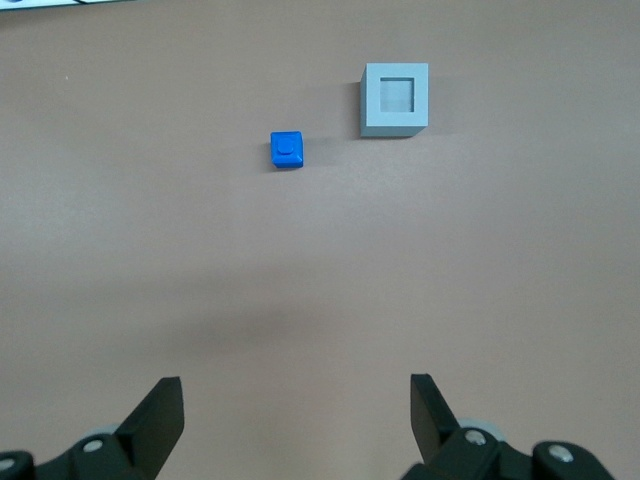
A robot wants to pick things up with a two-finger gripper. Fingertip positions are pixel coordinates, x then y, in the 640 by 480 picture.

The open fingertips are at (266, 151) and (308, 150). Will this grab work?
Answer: Yes

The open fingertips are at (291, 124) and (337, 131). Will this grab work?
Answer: No

